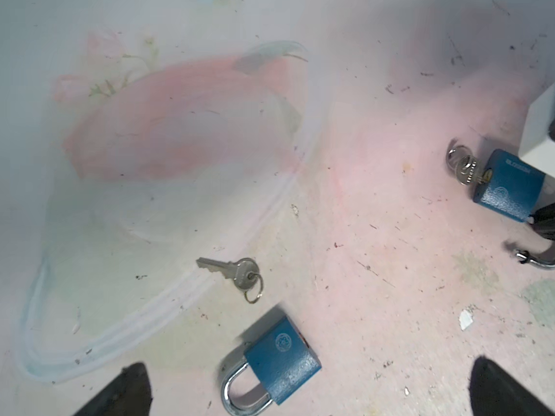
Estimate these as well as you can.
Query: Reading the photo as a north-up map, which of the shut padlock seen at (274,365) or the loose key seen at (231,273) would you reach first when walking in from its southern edge?
Result: the shut padlock
Query: Is the gripper's right side, from the camera's view, the side facing the loose key seen at (231,273)?
Result: no
